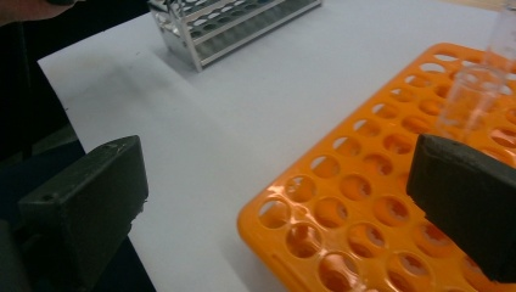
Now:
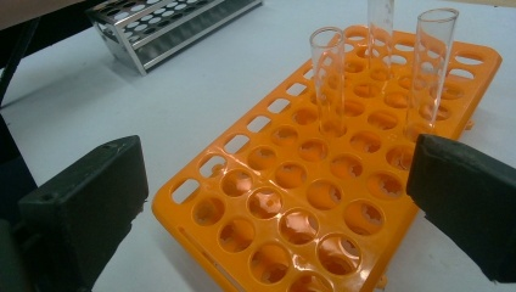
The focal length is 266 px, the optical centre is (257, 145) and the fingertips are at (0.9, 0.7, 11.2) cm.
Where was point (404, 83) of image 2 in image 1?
[510, 116]
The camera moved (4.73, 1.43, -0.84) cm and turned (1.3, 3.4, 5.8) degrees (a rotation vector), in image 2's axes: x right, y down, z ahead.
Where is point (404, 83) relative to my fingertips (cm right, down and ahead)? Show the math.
Match in image 1: (510, 116)
Lens distortion: small
Without the rotation = (510, 116) rotated by (-1.3, -3.4, -5.8) degrees = (477, 100)
Parallax in x = 477 - 404 = 73 px
Pixels from centre = 477 - 257 = 220 px
Depth = (focal length × move right - pixels from centre × move ahead) / parallax = (266 × 4.73 - 220 × (-0.84)) / 73 = (1258.18 - (-184.8)) / 73 = 1442.98 / 73 = 19.8 cm
Right of the camera ≈ 11.1 cm
Down from the camera ≈ -4.7 cm
From the fingertips = (right, down, depth) - fingertips = (11.1, -4.7, 19.8) - (0.9, 0.7, 11.2) = (10.2, -5.4, 8.6) cm
Between the fingers? no
